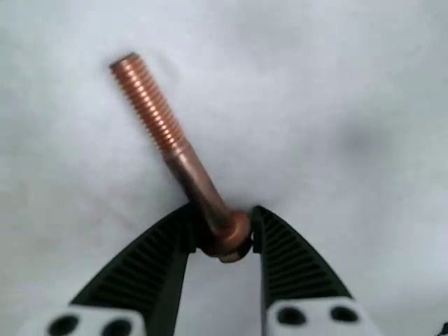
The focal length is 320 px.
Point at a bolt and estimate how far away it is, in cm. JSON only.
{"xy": [164, 134], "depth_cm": 11.1}
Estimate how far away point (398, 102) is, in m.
0.119
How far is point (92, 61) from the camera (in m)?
0.100
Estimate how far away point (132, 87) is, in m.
0.102
